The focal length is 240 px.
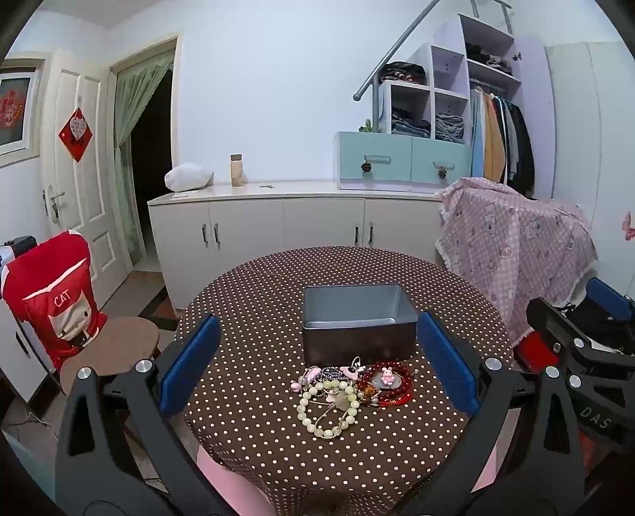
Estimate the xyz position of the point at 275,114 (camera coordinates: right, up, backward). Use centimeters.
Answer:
(-27.4, 81.7, -136.6)

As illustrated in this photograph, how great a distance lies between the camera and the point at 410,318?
299 millimetres

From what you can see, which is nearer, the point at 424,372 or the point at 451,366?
the point at 451,366

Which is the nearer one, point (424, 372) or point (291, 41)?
point (424, 372)

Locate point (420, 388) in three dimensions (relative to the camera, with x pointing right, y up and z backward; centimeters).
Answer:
(12.2, -17.2, -24.0)

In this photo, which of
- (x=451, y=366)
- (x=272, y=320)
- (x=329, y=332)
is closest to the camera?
(x=451, y=366)

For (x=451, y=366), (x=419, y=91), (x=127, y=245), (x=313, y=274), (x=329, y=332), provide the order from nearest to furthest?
(x=451, y=366) < (x=329, y=332) < (x=313, y=274) < (x=419, y=91) < (x=127, y=245)

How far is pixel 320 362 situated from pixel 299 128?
142.4cm

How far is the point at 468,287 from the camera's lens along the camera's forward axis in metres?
0.441

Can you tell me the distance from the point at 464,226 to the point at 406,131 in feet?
1.794

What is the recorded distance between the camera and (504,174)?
1.035 metres

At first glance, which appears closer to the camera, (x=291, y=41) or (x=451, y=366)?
(x=451, y=366)

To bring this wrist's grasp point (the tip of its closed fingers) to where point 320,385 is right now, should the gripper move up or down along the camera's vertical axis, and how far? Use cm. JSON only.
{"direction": "down", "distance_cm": 12.0}

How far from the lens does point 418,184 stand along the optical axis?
116.8 centimetres

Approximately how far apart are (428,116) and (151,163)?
2286 mm

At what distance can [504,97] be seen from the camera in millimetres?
1078

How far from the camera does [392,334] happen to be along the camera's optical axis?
0.270m

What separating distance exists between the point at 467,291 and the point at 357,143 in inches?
35.17

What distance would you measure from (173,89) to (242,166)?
32.78 inches

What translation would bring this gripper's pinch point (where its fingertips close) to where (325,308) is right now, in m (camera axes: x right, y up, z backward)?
(0.009, -0.058, -0.225)

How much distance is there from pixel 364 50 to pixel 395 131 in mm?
699

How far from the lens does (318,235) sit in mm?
1159

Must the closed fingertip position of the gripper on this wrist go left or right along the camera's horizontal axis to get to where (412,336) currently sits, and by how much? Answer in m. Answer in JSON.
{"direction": "right", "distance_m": 0.117}

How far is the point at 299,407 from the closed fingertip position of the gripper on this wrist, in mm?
163

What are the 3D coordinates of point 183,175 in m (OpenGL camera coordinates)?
(-0.821, 0.422, -1.279)

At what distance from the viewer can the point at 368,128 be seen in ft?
3.991

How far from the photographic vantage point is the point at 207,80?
1.262 metres
